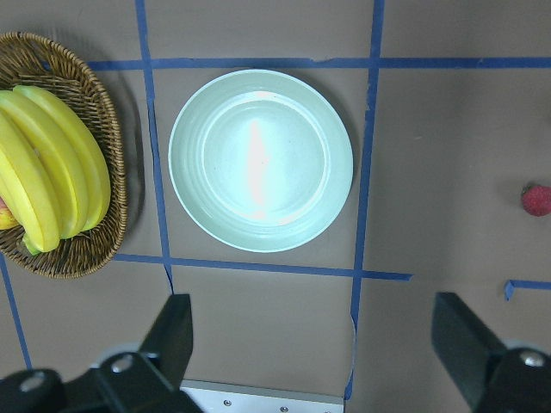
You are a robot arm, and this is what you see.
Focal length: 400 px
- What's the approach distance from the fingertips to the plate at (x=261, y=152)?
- 290 millimeters
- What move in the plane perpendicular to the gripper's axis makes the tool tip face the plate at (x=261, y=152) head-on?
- left by 40 millimeters; up by 37 millimeters
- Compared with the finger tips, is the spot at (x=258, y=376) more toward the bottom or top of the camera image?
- bottom
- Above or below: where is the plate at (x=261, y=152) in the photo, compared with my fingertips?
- above
